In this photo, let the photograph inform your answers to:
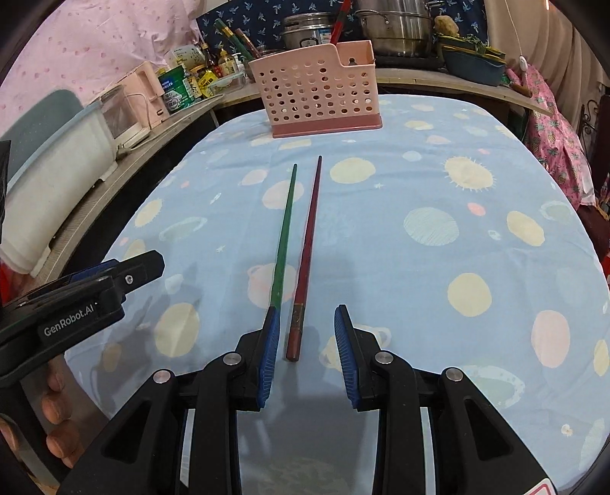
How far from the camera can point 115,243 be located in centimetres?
29.6

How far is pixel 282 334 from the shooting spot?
0.505ft

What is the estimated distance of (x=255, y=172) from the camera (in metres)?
0.30

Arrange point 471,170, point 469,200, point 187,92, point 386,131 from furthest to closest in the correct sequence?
point 187,92, point 386,131, point 471,170, point 469,200

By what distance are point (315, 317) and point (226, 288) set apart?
0.08 metres

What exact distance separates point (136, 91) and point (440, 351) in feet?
3.03

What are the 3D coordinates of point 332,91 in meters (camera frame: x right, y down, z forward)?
(0.038, -0.241, 0.283)

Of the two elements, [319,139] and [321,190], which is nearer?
[321,190]

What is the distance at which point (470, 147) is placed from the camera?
241mm

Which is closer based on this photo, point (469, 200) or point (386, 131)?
point (469, 200)

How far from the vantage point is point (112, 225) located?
1.778ft

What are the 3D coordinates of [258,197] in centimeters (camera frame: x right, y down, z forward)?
(-5.4, -6.6, 25.8)

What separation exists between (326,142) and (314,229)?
6.73 inches

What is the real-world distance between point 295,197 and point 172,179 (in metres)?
0.29

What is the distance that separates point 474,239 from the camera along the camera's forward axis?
0.526ft

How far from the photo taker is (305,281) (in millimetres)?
175

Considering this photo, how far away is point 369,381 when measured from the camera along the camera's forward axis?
70mm

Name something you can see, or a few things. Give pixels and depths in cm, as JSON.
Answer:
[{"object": "green chopstick", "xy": [284, 232], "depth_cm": 21.2}, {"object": "pink perforated holder", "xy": [318, 90], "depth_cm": 28.4}, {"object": "red chopstick", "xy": [309, 244], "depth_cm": 19.7}]
